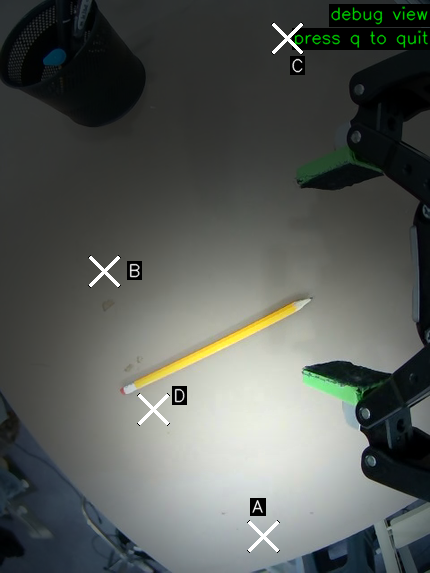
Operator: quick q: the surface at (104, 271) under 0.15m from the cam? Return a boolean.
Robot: false
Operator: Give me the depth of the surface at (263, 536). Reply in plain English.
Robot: It's roughly 0.290m from the lens.
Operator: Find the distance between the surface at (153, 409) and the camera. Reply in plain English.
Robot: It's about 0.277m away.
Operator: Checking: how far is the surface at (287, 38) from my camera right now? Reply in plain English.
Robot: The camera is 0.215m from the surface at (287, 38).
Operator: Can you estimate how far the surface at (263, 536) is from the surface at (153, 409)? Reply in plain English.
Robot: It's about 0.206m.
